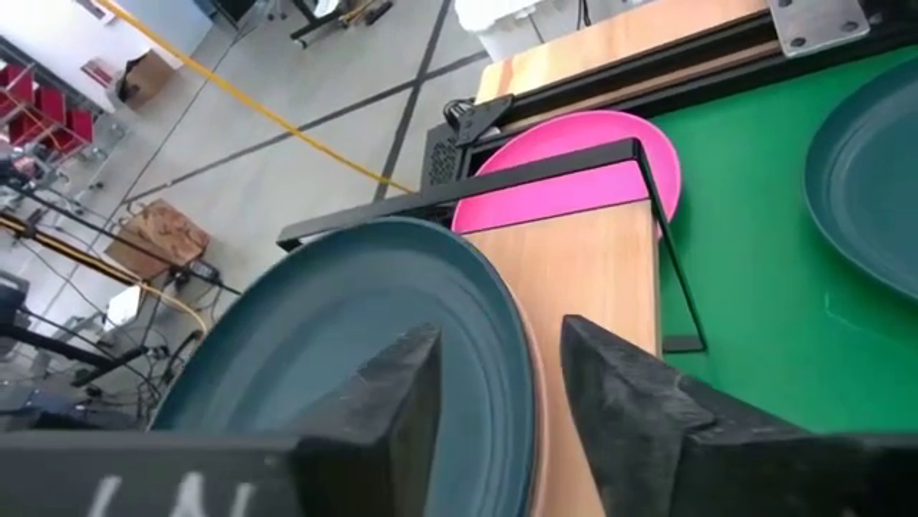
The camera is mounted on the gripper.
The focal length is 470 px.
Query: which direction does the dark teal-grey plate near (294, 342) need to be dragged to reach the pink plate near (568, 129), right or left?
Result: right
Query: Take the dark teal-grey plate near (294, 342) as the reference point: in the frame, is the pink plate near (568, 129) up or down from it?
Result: up
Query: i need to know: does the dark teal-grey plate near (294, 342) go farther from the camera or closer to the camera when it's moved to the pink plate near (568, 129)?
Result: farther
